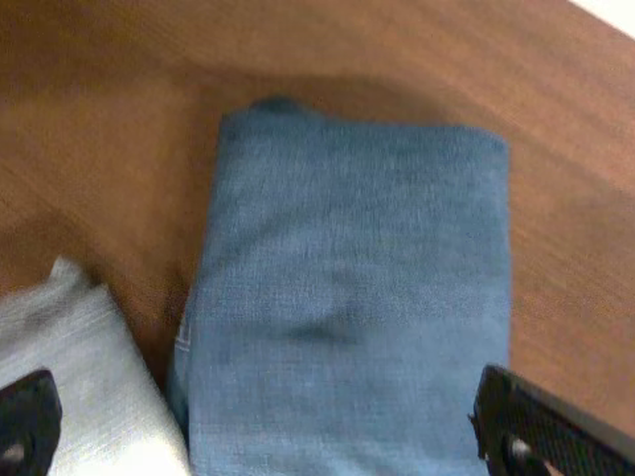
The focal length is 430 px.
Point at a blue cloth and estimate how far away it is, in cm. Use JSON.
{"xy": [344, 332], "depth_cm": 21.9}
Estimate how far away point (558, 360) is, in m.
0.295
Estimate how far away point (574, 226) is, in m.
0.322
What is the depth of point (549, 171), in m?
0.331
